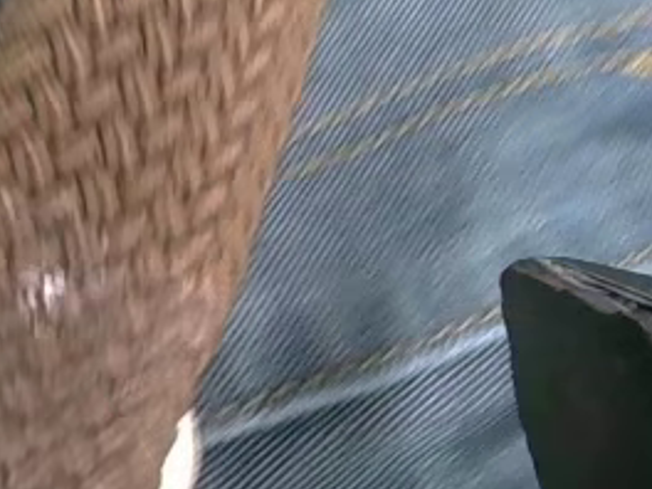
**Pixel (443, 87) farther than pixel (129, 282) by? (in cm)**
approx. 6.4 centimetres

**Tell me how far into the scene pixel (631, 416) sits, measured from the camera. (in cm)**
approx. 8.2 centimetres

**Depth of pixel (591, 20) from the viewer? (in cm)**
approx. 15.2 centimetres

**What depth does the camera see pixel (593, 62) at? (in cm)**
approx. 15.1 centimetres

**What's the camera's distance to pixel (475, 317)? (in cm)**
approx. 13.6 centimetres

